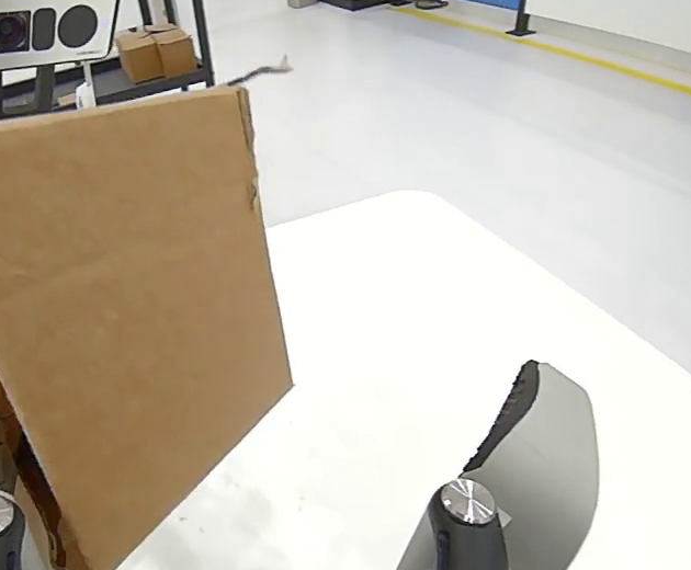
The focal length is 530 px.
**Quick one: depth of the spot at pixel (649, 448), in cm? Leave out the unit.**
42.5

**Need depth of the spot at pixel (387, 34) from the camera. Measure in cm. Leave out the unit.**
391.3

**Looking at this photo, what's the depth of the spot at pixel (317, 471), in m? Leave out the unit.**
0.408

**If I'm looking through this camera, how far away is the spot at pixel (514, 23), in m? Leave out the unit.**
3.848

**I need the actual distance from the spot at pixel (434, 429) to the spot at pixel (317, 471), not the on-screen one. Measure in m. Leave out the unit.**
0.106

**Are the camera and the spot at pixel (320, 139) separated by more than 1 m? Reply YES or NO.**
YES

